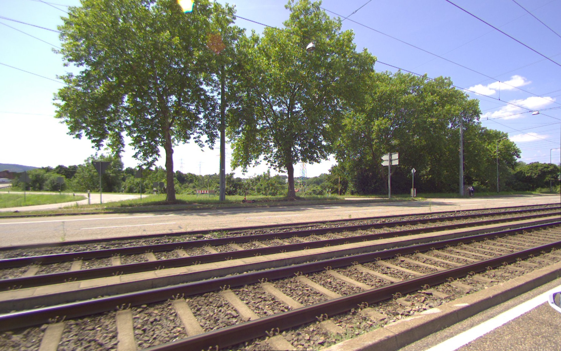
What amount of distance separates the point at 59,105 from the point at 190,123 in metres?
8.00

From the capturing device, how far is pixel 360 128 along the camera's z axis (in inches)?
1617

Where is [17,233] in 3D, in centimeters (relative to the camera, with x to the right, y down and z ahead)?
(-776, 157, 840)

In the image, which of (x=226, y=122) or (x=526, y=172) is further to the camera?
(x=526, y=172)

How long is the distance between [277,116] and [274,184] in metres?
25.7

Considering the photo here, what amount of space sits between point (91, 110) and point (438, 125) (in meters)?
38.7

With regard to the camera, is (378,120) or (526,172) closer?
(378,120)

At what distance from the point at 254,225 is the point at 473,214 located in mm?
11506

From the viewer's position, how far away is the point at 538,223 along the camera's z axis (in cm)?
1092

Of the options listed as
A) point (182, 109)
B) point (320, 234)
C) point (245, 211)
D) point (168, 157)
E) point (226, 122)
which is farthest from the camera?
point (226, 122)

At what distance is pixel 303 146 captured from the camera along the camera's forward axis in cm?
2469

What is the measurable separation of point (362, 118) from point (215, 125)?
24061 mm

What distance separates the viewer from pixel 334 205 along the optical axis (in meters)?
19.4

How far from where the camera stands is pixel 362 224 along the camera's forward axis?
33.8 feet

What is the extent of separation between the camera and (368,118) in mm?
42368

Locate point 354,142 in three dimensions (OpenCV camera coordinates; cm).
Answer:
(975, -454, 3911)

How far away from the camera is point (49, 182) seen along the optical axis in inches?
3047

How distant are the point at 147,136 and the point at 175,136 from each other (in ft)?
24.6

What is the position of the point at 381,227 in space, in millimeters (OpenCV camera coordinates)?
(3547, 1721, 10334)

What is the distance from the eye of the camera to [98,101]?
16652mm

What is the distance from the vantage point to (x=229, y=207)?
18270mm

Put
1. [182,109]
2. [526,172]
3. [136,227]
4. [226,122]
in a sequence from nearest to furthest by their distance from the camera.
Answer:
[136,227] < [182,109] < [226,122] < [526,172]

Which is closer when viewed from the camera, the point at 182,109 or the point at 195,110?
the point at 195,110
